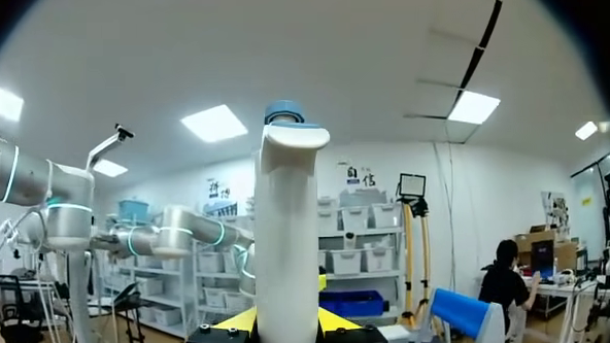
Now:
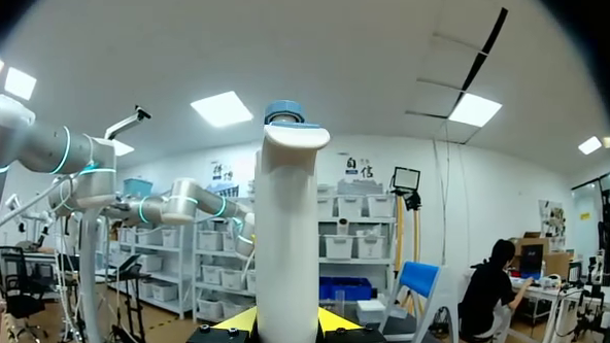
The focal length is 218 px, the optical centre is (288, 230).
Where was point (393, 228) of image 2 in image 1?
[400, 237]
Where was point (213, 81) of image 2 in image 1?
[204, 95]
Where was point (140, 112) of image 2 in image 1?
[121, 131]
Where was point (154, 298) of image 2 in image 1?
[157, 322]
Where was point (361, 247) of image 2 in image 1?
[369, 260]
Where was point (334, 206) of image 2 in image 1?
[338, 219]
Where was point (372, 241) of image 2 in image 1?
[381, 253]
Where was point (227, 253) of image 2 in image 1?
[229, 275]
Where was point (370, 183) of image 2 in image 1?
[373, 192]
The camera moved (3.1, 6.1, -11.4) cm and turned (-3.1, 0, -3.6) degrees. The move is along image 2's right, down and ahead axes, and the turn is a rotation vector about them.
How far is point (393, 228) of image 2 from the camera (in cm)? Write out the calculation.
Same point in image 1: (400, 237)
Lens distortion: too large to triangulate
Estimated depth ≈ 236.0 cm
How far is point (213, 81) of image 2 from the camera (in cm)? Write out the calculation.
Same point in image 1: (204, 95)
Lens distortion: too large to triangulate
Estimated depth ≈ 174.1 cm
